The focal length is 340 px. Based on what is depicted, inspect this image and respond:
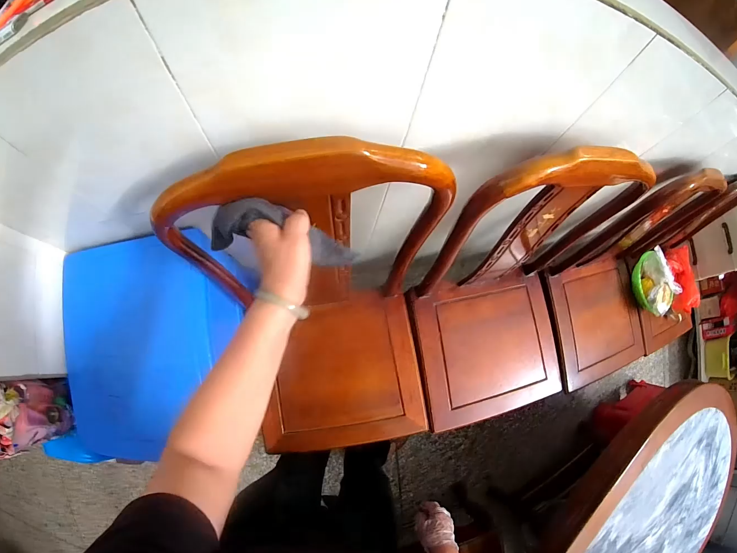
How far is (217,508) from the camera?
23.9cm

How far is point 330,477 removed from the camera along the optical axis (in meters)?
1.14

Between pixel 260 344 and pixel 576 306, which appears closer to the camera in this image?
pixel 260 344

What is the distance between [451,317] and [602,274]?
0.58 meters

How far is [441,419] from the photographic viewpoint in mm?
813

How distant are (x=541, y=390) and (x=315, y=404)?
0.63 m

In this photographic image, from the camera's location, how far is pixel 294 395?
78.8 centimetres

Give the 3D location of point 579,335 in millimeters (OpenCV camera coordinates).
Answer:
(659, 178, 898)

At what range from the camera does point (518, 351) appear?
0.87m

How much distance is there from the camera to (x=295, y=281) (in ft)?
1.08

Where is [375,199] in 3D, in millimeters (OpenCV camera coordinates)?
(16, -159, 688)

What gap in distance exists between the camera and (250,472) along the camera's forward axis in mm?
1136

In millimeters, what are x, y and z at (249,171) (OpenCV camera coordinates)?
(-119, -106, 317)

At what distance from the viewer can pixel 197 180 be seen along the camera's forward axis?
1.030ft

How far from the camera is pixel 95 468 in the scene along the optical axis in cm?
107.6

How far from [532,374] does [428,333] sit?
1.098 feet

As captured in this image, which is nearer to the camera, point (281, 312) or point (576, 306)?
point (281, 312)

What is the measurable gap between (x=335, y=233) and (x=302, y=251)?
7.18 inches

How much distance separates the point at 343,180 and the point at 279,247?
0.342 ft

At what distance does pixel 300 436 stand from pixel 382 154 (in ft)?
2.33
